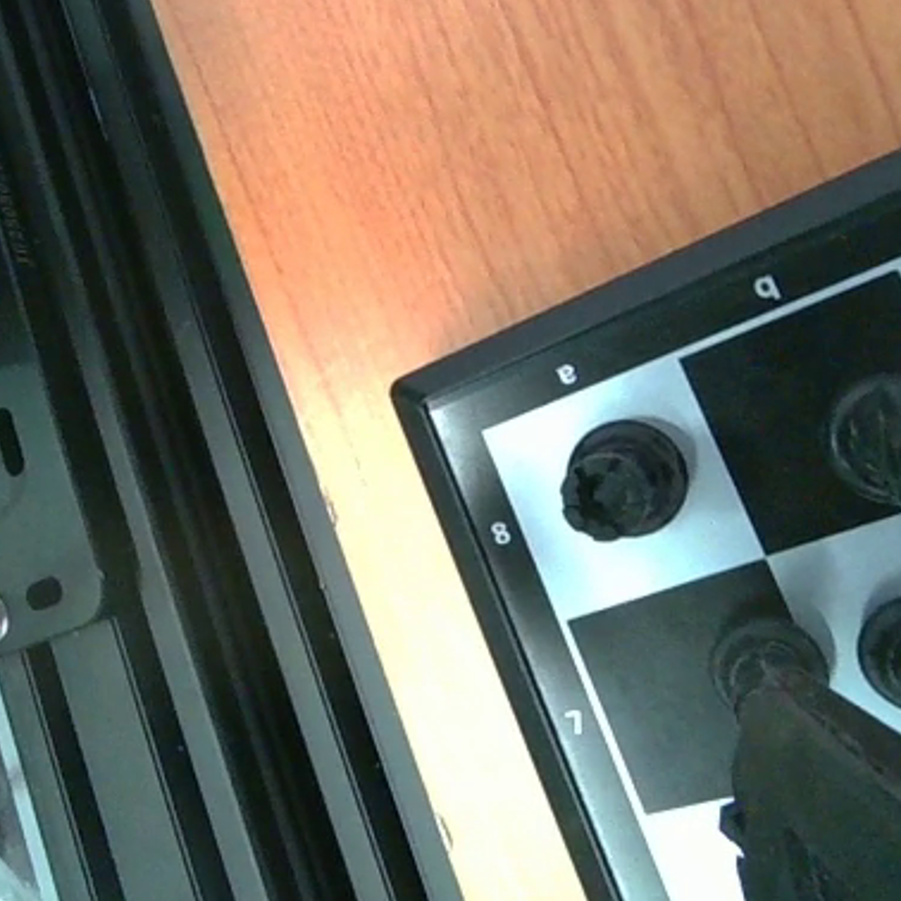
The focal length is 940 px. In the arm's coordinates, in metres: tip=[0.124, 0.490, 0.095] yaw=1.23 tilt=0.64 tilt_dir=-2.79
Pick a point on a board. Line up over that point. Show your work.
Board: pixel (730, 346)
Where the gripper would land: (521, 600)
Error right in the picture ~ 0.032 m
Error up in the picture ~ 0.040 m
Picture right, in the arm's axes = (cos(yaw), sin(yaw)) = (cos(1.23), sin(1.23)) = (0.334, 0.942)
Picture up, in the arm's axes = (-sin(yaw), cos(yaw)) = (-0.942, 0.334)
Move = error right * picture right + error up * picture up = 0.032 * (0.334, 0.942) + 0.040 * (-0.942, 0.334) = (-0.027, 0.044) m
Goal = tip + move = (0.124, 0.490) + (-0.027, 0.044) = (0.097, 0.534) m
Distance to move = sqrt((-0.027)**2 + 0.044**2) = 0.052 m
Lined up before moving (within 0.02 m)? 0.052 >= 0.02, so no
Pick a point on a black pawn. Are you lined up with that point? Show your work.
Black pawn: pixel (899, 430)
Where the gripper would land: (521, 600)
Error right in the picture ~ 0.051 m
Error up in the picture ~ 0.029 m
Picture right, in the arm's axes = (cos(yaw), sin(yaw)) = (cos(1.23), sin(1.23)) = (0.334, 0.942)
Picture up, in the arm's axes = (-sin(yaw), cos(yaw)) = (-0.942, 0.334)
Move = error right * picture right + error up * picture up = 0.051 * (0.334, 0.942) + 0.029 * (-0.942, 0.334) = (-0.010, 0.058) m
Goal = tip + move = (0.124, 0.490) + (-0.010, 0.058) = (0.114, 0.548) m
Distance to move = sqrt((-0.010)**2 + 0.058**2) = 0.059 m
Lined up (within 0.02 m)? 0.059 >= 0.02, so no
